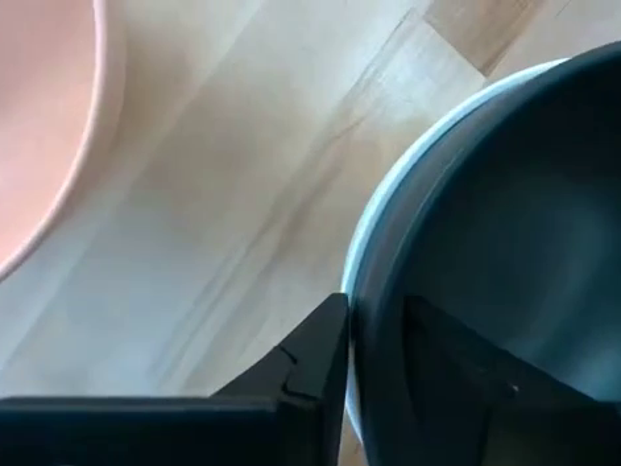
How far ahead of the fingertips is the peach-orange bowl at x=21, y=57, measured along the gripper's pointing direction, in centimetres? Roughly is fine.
Roughly 7 cm.
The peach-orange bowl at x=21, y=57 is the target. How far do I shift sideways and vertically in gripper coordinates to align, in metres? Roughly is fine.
Move the gripper 0.13 m left and 0.07 m up.
